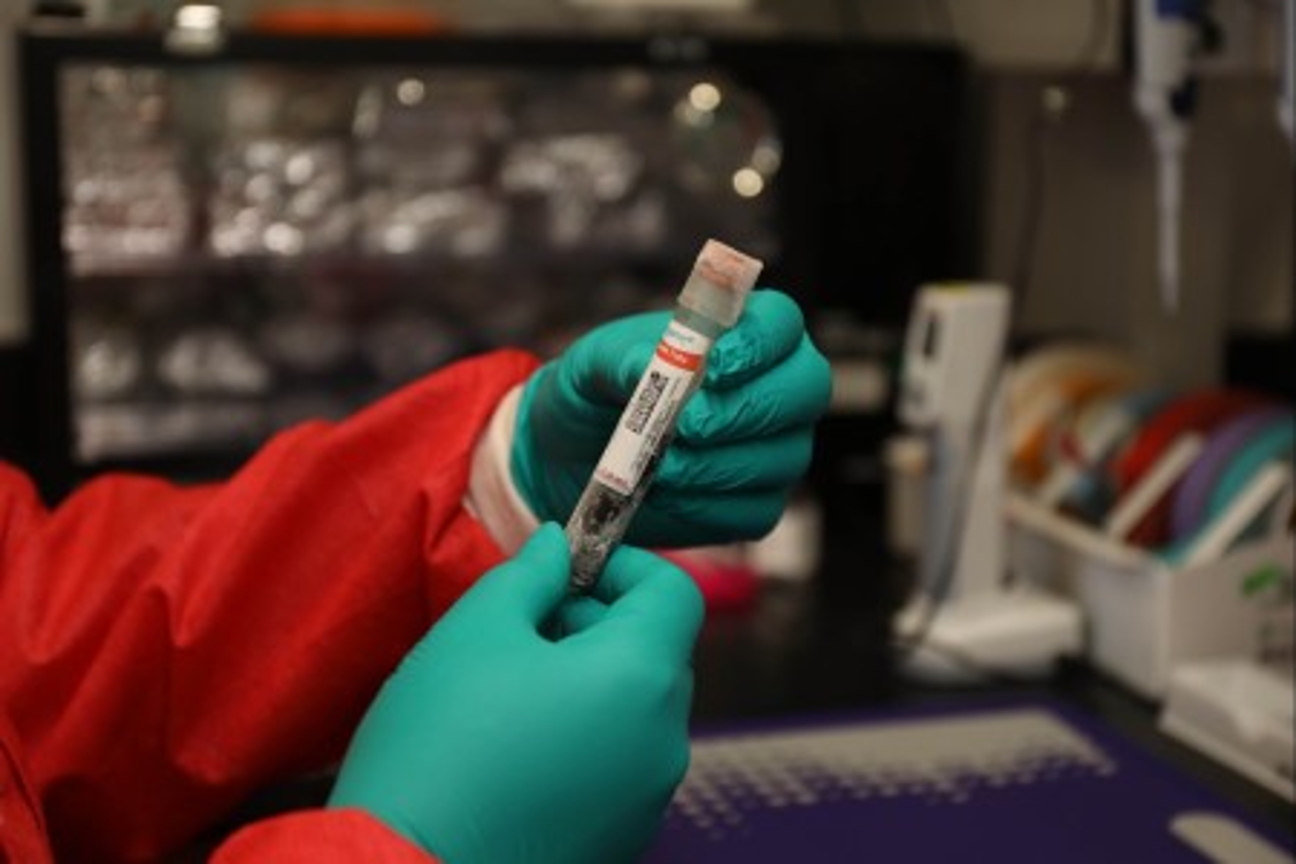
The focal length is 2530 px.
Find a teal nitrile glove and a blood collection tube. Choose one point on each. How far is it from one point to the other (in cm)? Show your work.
Teal nitrile glove: at (709, 439), depth ≈ 72.6 cm
Blood collection tube: at (658, 407), depth ≈ 68.8 cm
Offset across the image ≈ 1.7 cm
Depth offset = 72.6 − 68.8 = 3.8 cm
Distance = √(offset across the image² + depth offset²) = √(1.7² + 3.8²) = 4.2 cm
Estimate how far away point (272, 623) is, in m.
0.79
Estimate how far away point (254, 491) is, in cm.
79.0
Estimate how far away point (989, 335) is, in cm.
100.4
